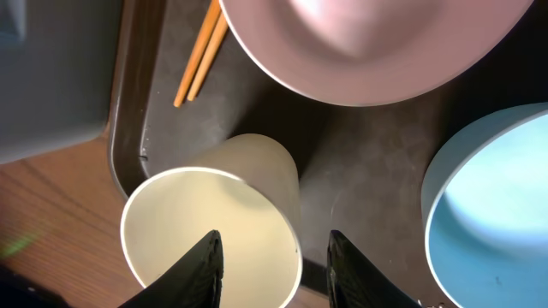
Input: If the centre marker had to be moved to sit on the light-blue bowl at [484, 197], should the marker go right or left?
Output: Right
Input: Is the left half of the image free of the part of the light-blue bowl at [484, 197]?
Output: Yes
